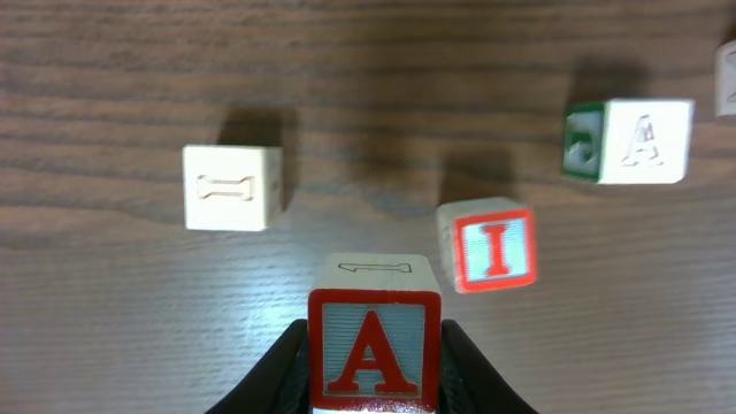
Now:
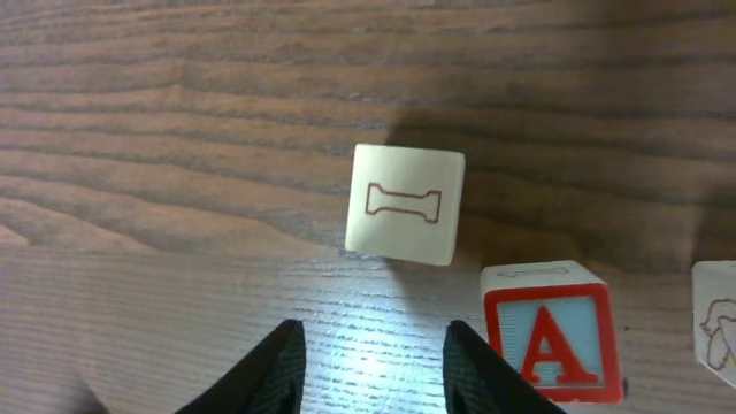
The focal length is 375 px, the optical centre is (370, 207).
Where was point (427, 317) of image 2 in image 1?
[271, 268]
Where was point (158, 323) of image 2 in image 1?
[25, 316]
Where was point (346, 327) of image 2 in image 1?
[207, 287]
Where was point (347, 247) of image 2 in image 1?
[188, 226]
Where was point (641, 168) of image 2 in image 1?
[402, 145]
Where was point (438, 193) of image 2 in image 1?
[252, 178]
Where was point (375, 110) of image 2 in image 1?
[206, 110]
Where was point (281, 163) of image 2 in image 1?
[128, 159]
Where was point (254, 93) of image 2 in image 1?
[91, 97]
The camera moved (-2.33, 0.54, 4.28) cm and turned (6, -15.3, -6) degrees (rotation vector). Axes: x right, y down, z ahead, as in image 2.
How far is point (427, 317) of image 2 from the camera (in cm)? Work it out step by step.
Match in image 1: (271, 268)
Lens distortion: small
Without the rotation = (271, 268) rotated by (-6, 15.3, 6) degrees = (365, 301)
Disparity in x = 365 - 427 = -62 px
Pixels from centre = 365 - 370 = -5 px
Depth = (focal length * move right - pixels from centre * move ahead) / disparity = (375 * (-2.33) - (-5) * 4.28) / (-62) = (-873.75 - (-21.4)) / (-62) = -852.35 / (-62) = 13.7 cm
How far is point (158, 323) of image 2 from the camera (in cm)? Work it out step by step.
Match in image 1: (25, 316)
Lens distortion: small
Without the rotation = (25, 316) rotated by (-6, 15.3, 6) degrees = (161, 309)
Disparity in y = 309 - 323 = -14 px
Pixels from centre = 309 - 207 = 102 px
Depth = (focal length * move down - pixels from centre * move ahead) / disparity = (375 * 0.54 - 102 * 4.28) / (-14) = (202.5 - 436.56) / (-14) = -234.06 / (-14) = 16.7 cm
